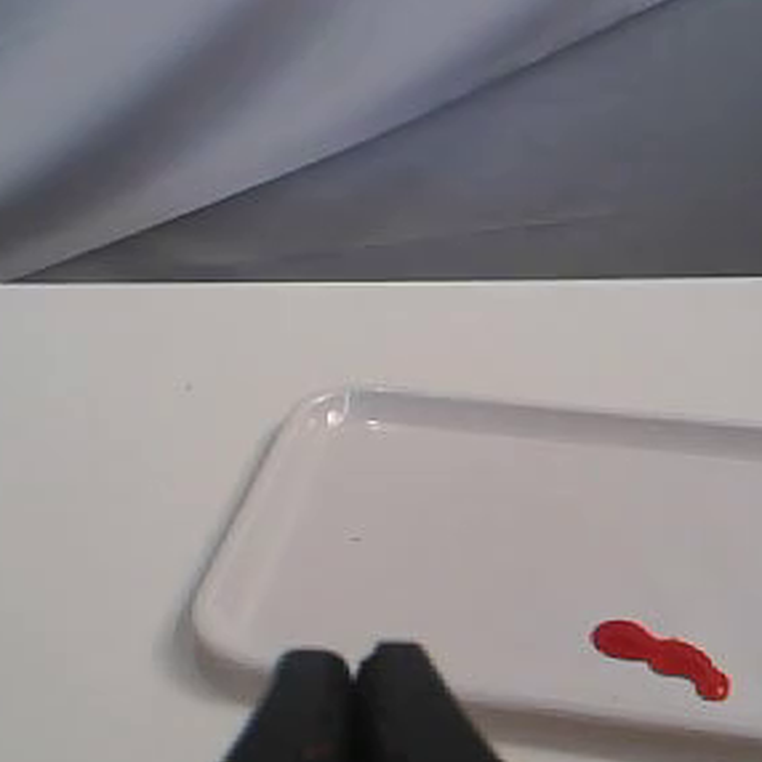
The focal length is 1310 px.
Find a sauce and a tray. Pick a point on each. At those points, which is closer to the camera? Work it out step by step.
Sauce: at (662, 656), depth ≈ 43.0 cm
Tray: at (427, 504), depth ≈ 51.1 cm
Comparison: 43.0 < 51.1
Closer: sauce
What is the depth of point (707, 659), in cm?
43.0
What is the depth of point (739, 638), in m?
0.439
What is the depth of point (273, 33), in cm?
105.3
